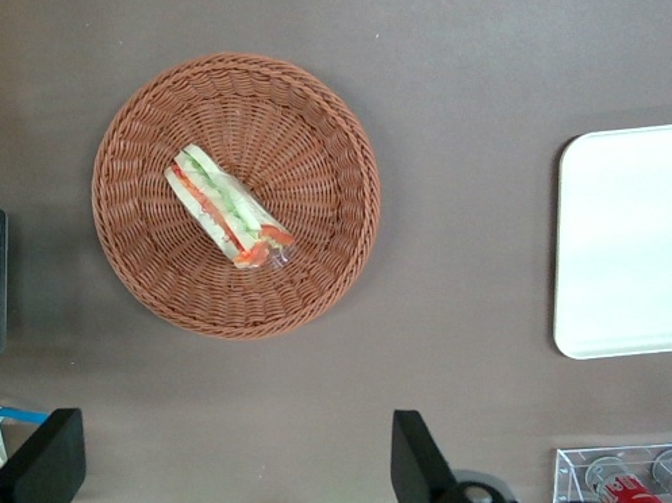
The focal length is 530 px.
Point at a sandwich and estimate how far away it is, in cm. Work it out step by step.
Location: (226, 206)
Edges: (206, 233), (247, 192)
Apparent size = sqrt((247 - 206)^2 + (233 - 192)^2) = 58 px
Actual size: about 5.5 cm
Distance = focal length * actual size / apparent size = 530 * 5.5 / 58 = 50.3 cm
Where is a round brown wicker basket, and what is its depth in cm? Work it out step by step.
Location: (142, 285)
Edges: (92, 196), (380, 196)
Apparent size = 380 - 92 = 288 px
Actual size: about 29.1 cm
Distance = focal length * actual size / apparent size = 530 * 29.1 / 288 = 53.6 cm
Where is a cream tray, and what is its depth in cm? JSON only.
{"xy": [636, 244], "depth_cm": 59.0}
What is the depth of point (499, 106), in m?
0.556
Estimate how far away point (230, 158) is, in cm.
55.7
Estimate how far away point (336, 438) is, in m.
0.665
